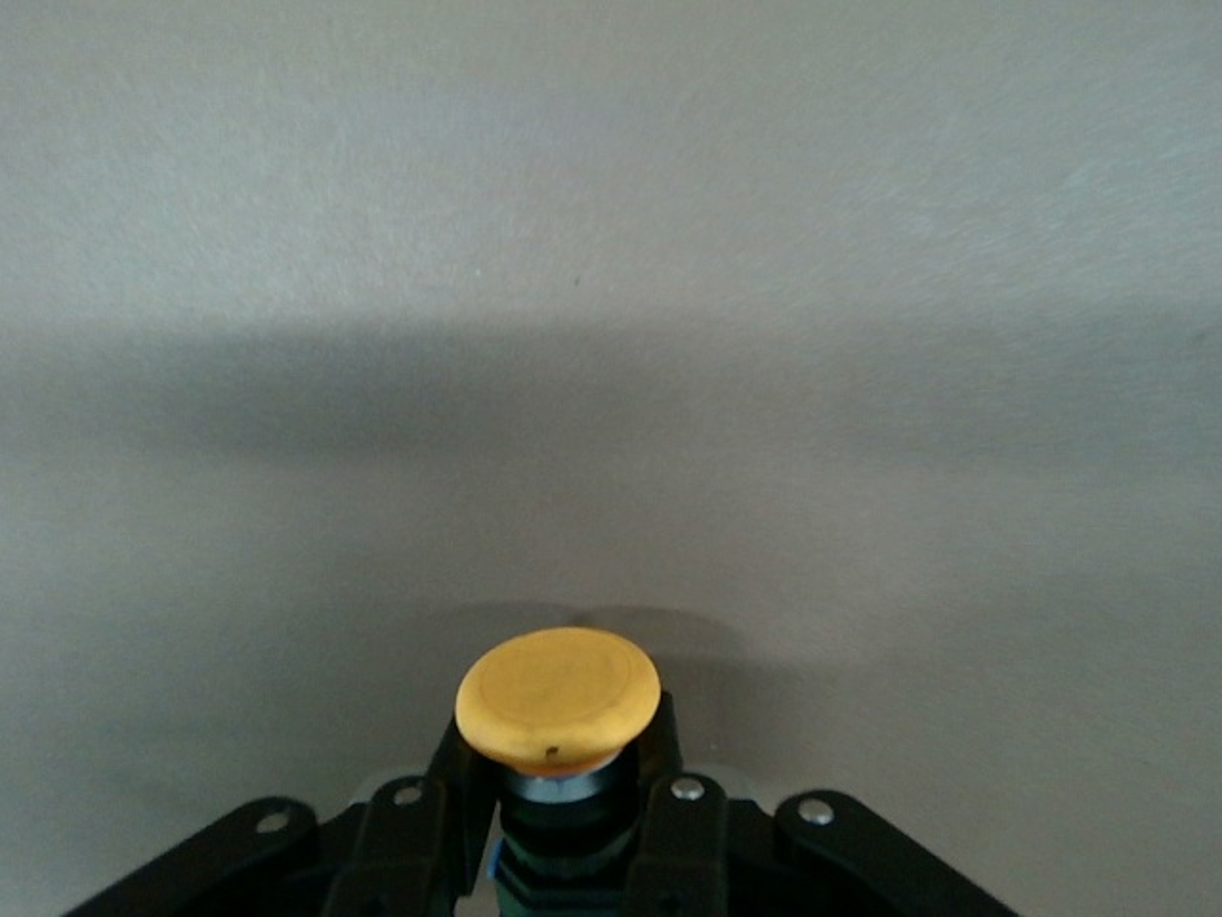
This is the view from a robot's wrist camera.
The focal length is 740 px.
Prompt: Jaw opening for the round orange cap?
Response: 38 mm.

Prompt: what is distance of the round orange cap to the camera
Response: 136 mm.

